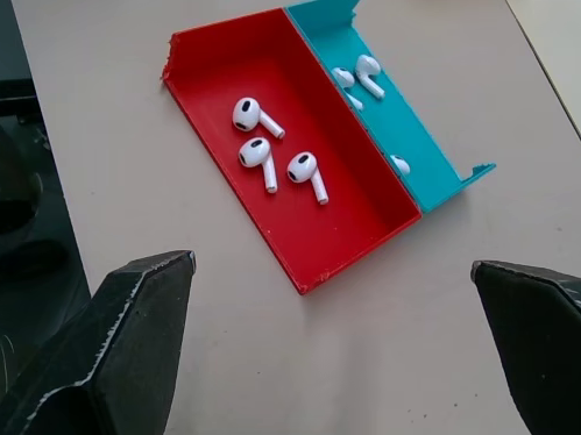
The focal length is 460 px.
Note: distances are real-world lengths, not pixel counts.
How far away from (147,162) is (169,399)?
176 millimetres

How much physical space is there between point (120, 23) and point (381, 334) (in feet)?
0.743

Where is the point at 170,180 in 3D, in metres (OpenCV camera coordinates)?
(-0.062, -0.019, 0.241)

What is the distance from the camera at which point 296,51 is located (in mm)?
273

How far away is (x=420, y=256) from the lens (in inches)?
10.76

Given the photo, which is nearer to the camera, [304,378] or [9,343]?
[304,378]

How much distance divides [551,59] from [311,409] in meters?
0.379

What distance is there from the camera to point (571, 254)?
0.315 metres

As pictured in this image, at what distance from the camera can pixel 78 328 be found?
0.063m

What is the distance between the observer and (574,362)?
0.068 meters

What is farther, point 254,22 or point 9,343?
point 9,343

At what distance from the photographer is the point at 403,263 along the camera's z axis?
26.8 centimetres

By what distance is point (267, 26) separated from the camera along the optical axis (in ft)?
0.903

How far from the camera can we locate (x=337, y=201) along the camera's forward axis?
0.267 meters

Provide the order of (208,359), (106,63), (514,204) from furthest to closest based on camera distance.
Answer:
(514,204) > (106,63) > (208,359)

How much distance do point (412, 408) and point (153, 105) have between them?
0.213 m

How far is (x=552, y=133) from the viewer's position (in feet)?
1.201

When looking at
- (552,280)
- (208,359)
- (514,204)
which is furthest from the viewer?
(514,204)

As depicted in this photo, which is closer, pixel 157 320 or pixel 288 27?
pixel 157 320

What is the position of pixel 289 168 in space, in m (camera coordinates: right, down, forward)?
(0.000, -0.028, 0.261)

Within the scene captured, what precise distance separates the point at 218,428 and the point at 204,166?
5.20 inches

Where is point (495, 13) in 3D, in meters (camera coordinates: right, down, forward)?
(0.183, -0.182, 0.411)

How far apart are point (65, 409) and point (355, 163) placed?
231mm
